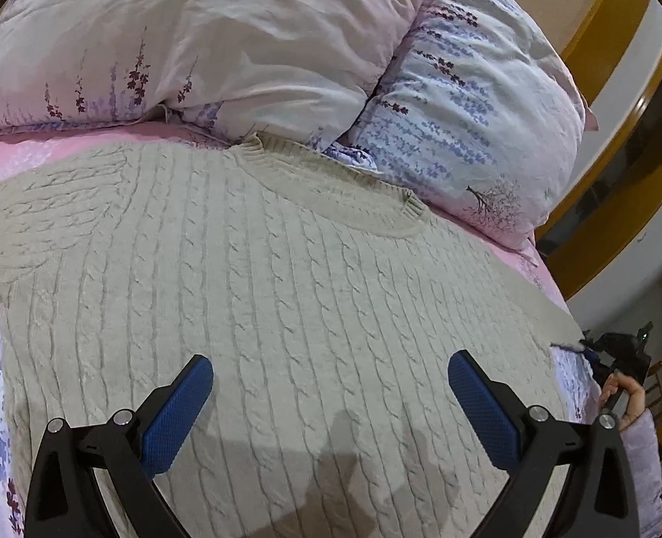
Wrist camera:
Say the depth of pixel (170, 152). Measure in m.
0.20
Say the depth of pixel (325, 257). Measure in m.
0.21
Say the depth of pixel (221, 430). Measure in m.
0.11
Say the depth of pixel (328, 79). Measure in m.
0.24
